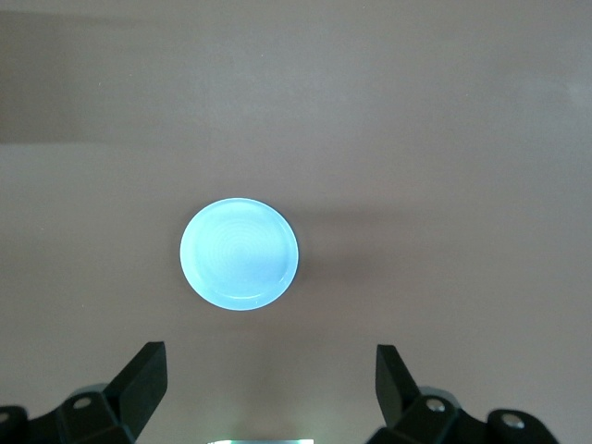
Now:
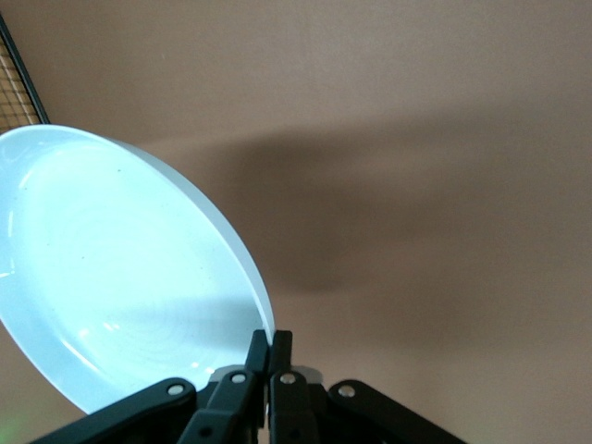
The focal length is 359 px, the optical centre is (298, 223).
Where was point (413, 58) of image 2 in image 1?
[273, 125]
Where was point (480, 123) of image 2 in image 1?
[310, 173]
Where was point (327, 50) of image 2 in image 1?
[219, 108]
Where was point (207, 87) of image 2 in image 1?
[130, 113]
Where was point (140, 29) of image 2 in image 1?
[85, 62]
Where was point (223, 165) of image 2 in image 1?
[131, 171]
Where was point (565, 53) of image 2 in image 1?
[358, 141]
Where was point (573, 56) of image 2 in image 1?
[361, 144]
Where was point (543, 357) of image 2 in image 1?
[345, 343]
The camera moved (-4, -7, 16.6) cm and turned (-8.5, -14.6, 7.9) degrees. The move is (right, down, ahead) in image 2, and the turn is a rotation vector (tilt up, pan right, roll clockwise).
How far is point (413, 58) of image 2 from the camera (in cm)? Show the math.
In image 1: (273, 125)
Lens distortion: small
Corrected for the turn = (273, 125) rotated by (8.5, 14.6, -7.9) degrees = (348, 62)
Shift in x = 348 - 413 = -65 px
Pixels from centre = 348 - 298 = 50 px
Depth = (focal length · move right - pixels from centre · move ahead) / shift = (359 · (-4) - 50 · 16.6) / (-65) = (-1436 - 830) / (-65) = -2266 / (-65) = 34.9 cm
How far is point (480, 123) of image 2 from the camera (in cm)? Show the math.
In image 1: (310, 173)
Lens distortion: small
Corrected for the turn = (310, 173) rotated by (8.5, 14.6, -7.9) degrees = (395, 106)
Shift in x = 395 - 480 = -85 px
Pixels from centre = 395 - 298 = 97 px
Depth = (focal length · move right - pixels from centre · move ahead) / shift = (359 · (-4) - 97 · 16.6) / (-85) = (-1436 - 1610.2) / (-85) = -3046.2 / (-85) = 35.8 cm
